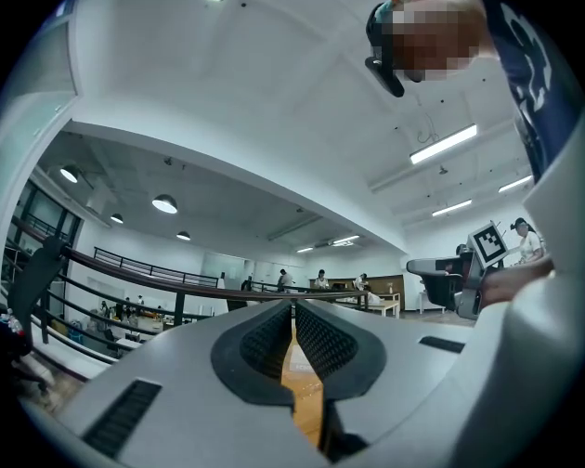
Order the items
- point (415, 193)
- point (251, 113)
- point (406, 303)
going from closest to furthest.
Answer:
1. point (251, 113)
2. point (415, 193)
3. point (406, 303)

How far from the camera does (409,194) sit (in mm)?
3326

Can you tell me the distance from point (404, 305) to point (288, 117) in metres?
6.633

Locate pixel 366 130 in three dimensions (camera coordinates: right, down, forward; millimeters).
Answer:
(1409, -1976, 2134)

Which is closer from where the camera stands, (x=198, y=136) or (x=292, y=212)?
(x=198, y=136)

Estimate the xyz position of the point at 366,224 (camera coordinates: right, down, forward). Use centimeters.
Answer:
(146.6, -19.3, 260.0)

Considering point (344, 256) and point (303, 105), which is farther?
point (344, 256)

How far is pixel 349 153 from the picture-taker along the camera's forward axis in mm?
2681

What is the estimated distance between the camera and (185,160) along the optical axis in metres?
1.138

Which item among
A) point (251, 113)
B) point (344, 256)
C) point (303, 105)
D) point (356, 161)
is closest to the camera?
point (251, 113)

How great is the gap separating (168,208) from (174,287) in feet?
7.261

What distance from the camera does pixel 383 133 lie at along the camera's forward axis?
2.096 meters

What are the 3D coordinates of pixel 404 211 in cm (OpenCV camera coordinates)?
(382.8, -77.3, 403.8)

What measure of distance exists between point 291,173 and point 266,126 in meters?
0.845

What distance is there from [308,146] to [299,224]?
11.538ft

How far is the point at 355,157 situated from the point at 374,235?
1.777 meters

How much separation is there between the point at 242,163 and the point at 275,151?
1.840 ft

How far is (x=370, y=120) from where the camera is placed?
192.5 cm

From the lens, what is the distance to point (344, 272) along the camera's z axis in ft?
18.616

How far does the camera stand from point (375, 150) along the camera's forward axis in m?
2.505

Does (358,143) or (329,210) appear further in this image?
(358,143)

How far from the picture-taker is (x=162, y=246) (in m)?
4.450

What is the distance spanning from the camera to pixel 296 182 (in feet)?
5.669
